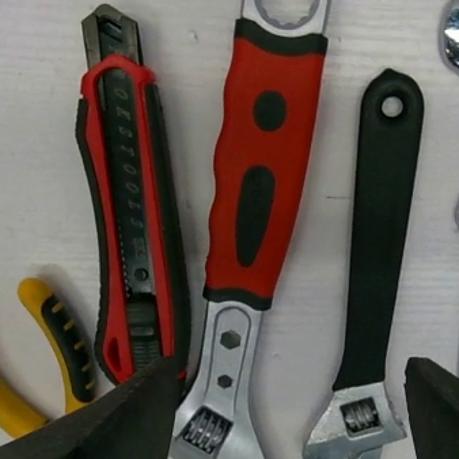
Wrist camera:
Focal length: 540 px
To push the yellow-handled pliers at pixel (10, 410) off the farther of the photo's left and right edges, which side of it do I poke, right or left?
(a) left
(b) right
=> (a) left
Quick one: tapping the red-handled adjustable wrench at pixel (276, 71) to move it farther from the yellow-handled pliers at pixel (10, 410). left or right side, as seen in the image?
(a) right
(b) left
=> (b) left
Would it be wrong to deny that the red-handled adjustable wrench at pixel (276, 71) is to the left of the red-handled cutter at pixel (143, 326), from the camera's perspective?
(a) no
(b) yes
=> (a) no
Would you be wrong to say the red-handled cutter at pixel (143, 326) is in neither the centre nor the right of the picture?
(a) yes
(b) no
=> (b) no
